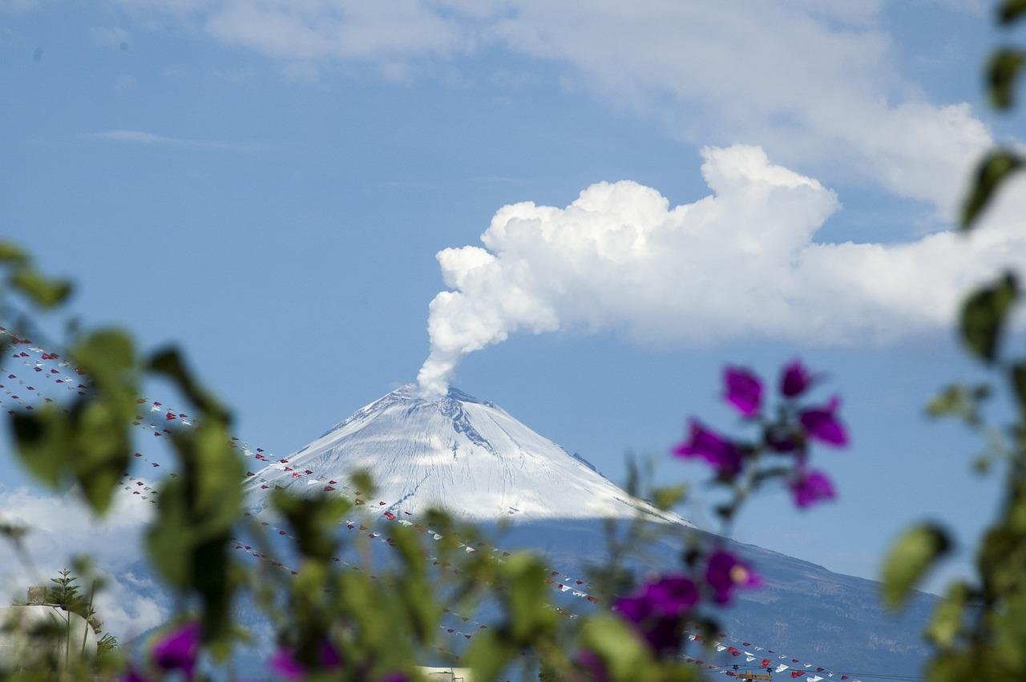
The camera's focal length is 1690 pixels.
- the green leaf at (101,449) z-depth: 1004 mm
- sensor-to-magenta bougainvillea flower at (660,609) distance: 1059 mm
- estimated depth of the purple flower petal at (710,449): 1071 mm
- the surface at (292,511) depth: 1021 mm
